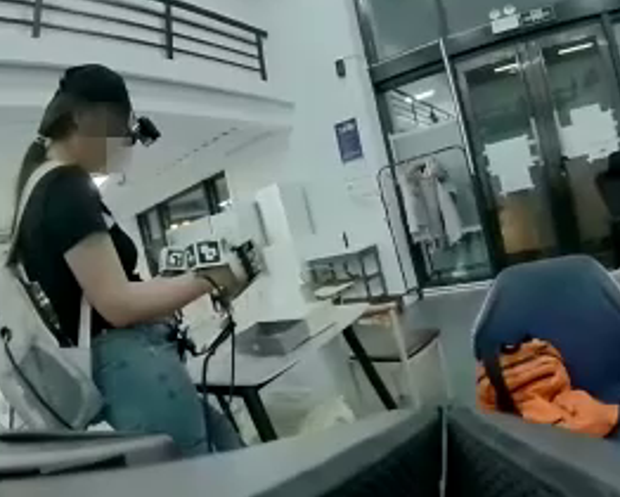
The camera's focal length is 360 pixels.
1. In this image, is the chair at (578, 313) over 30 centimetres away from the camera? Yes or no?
Yes.
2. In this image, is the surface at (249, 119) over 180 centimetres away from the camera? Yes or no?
Yes.
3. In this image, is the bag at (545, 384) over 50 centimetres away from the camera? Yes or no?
Yes.
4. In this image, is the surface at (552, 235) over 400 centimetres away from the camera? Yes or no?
No.
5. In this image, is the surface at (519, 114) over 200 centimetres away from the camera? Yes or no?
Yes.
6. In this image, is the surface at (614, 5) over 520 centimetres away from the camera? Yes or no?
No.
